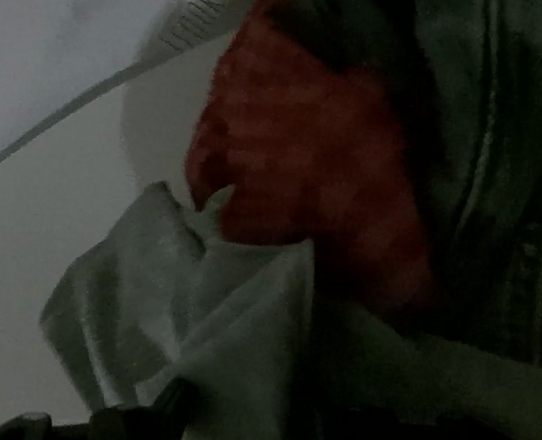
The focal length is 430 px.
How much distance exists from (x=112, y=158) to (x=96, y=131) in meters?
0.032

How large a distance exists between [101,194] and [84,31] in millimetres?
134

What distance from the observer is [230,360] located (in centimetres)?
11.3

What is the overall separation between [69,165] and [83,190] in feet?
0.099

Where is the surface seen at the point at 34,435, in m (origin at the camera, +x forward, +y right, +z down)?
(0.072, -0.049, 0.043)

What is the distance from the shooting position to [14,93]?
12.63 inches

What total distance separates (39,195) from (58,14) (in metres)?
0.152

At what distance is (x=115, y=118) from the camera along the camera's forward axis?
30.8 centimetres

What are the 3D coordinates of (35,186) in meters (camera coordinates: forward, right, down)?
(0.333, -0.200, -0.035)

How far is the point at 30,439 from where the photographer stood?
0.231ft

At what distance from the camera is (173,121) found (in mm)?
287

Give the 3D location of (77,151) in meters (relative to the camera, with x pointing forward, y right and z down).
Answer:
(0.318, -0.152, -0.058)

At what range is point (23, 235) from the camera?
1.097 feet

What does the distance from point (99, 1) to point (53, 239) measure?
7.56 inches

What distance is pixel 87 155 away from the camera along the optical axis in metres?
0.313

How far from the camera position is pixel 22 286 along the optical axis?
0.333 metres

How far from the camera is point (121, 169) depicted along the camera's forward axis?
0.981 ft
